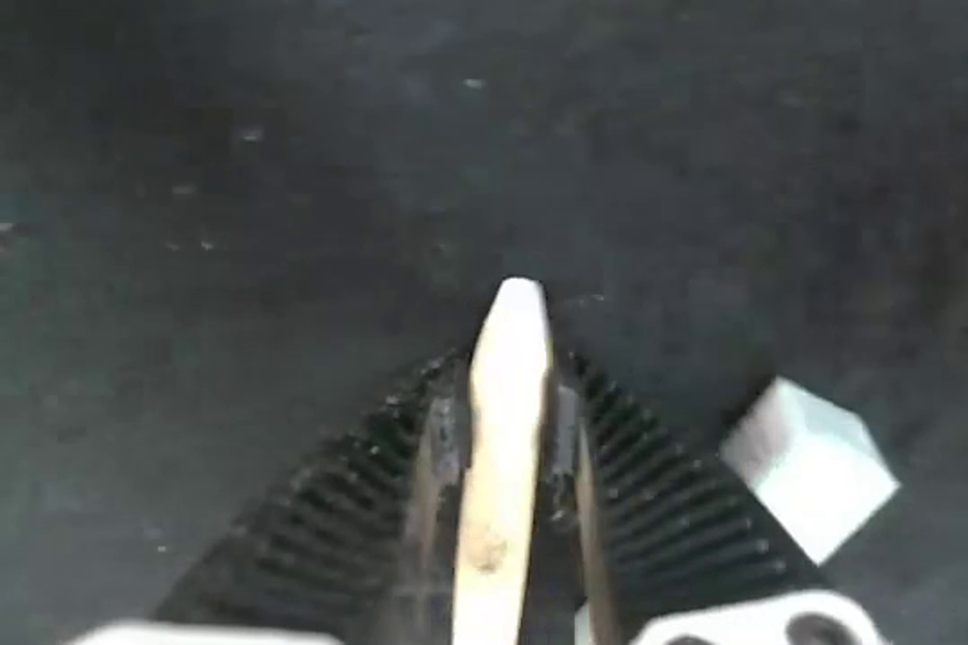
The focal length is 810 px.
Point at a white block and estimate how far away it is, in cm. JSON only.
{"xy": [810, 464], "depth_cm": 11.2}
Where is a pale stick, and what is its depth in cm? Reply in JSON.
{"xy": [505, 423], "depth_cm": 12.1}
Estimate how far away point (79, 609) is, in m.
0.147
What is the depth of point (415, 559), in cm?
9.5
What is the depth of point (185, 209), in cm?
11.3
